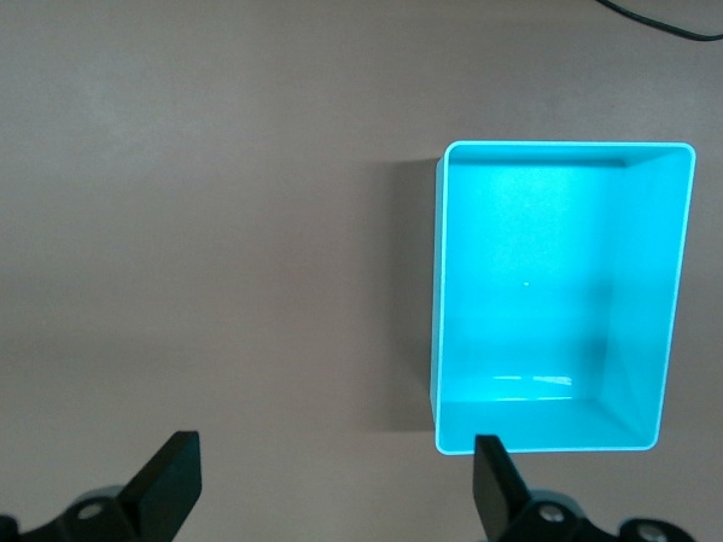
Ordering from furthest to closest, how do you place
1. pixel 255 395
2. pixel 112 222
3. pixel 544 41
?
1. pixel 255 395
2. pixel 112 222
3. pixel 544 41

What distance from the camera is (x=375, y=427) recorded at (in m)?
0.587

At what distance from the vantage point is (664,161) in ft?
1.509

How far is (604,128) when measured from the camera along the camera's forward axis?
520 mm

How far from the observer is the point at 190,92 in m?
0.511

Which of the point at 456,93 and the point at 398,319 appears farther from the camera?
the point at 398,319

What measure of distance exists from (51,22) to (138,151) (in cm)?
15.3

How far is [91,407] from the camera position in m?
0.579

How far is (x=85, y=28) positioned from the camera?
499mm

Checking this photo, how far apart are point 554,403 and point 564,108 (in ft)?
1.160

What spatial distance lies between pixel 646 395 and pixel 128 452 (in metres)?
0.623

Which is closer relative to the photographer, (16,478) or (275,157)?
(275,157)

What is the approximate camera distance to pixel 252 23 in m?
0.499

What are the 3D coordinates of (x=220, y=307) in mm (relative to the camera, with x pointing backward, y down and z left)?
(-556, 43, 167)

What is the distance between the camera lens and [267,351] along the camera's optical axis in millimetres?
567

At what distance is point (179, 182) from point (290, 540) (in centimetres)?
47.9

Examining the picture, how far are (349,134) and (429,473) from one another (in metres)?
0.434

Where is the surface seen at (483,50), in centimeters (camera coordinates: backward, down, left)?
(-50.5, -24.1, -13.3)

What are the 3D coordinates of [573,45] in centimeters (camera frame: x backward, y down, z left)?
(-50.4, -24.7, -23.3)

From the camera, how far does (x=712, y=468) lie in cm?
60.0

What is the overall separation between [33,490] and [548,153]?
74.6 centimetres

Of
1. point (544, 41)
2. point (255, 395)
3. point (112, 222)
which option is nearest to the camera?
point (544, 41)
